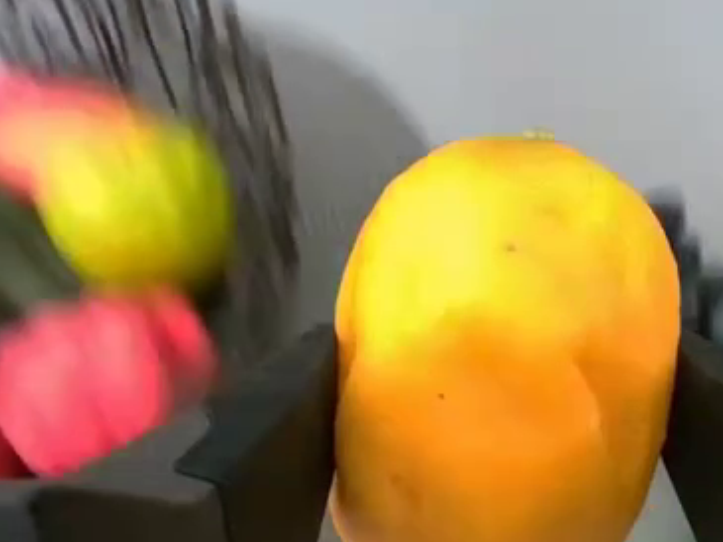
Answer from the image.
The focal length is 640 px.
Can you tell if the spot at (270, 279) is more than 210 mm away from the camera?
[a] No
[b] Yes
b
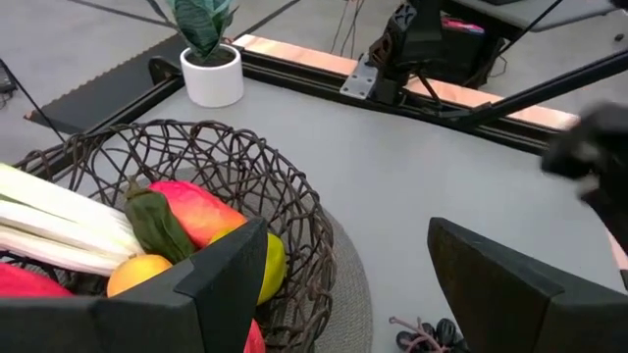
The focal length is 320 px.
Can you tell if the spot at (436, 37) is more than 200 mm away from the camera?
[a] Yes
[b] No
a
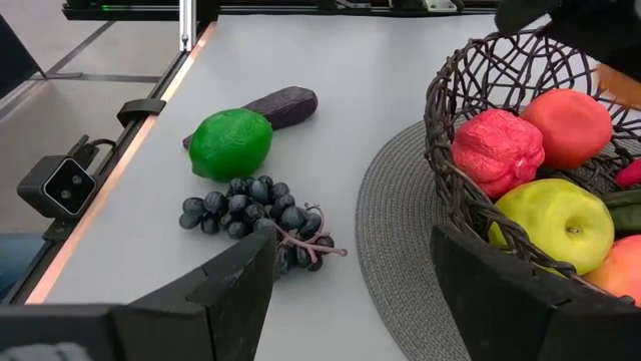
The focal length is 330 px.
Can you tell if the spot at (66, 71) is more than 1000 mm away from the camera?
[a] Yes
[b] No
a
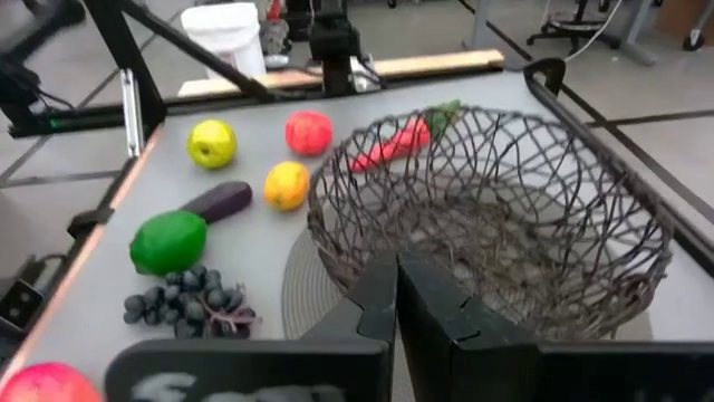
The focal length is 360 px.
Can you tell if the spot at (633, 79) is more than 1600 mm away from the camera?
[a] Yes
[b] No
a
